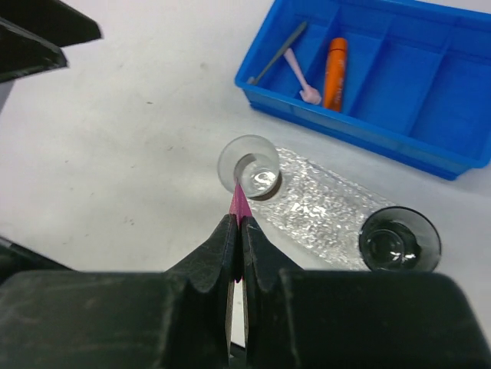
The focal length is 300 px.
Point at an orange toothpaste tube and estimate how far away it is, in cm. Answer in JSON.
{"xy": [338, 49], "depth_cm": 47.5}
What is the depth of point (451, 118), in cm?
43.7
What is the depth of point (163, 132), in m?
0.571
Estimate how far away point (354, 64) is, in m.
0.491
